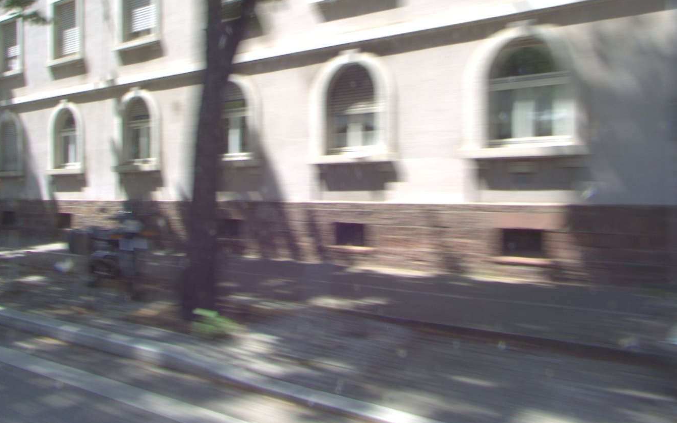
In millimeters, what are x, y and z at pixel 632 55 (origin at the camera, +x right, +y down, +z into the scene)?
(4098, -2097, 7096)

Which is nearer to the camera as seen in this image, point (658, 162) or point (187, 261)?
point (187, 261)

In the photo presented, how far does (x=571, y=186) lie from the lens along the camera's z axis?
298 inches

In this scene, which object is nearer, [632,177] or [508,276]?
[632,177]

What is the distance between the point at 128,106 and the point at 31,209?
5.10 meters

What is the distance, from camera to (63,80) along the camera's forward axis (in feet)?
45.1

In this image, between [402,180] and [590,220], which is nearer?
[590,220]

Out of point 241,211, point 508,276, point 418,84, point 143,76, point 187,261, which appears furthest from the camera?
point 143,76

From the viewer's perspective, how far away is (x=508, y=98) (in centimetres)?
812

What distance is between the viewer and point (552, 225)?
7603 mm

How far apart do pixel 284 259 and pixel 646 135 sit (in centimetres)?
630

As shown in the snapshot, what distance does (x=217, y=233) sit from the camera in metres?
5.50

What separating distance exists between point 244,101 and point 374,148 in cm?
354

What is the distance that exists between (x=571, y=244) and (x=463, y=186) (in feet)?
5.84

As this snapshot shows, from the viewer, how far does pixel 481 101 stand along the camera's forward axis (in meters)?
8.08

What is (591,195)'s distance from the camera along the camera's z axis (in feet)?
24.4

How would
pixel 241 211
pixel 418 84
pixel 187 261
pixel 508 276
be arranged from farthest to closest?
pixel 241 211, pixel 418 84, pixel 508 276, pixel 187 261

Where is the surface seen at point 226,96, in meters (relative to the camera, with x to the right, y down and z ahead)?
(-1.25, -1.22, 5.46)

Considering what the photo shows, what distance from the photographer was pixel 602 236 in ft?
24.0

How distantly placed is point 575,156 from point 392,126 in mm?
2946

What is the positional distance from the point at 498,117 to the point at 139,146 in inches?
360

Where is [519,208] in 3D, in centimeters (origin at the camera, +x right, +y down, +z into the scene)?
(277, -5, 783)

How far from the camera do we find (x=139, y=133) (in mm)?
12917
